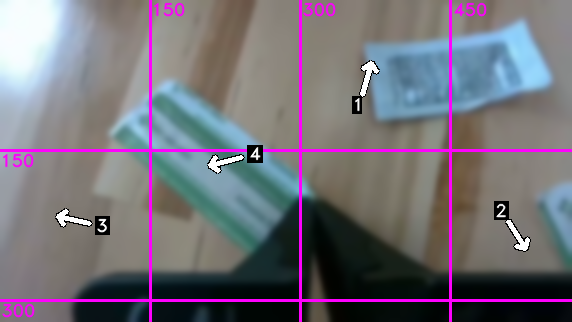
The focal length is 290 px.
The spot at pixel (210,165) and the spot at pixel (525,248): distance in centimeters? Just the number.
10.3

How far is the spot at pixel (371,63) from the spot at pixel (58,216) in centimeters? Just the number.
12.5

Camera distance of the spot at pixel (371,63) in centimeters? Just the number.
9.9

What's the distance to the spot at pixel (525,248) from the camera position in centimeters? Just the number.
8.6

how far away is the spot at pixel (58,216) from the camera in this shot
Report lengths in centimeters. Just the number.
10.5

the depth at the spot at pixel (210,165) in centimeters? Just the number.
10.1

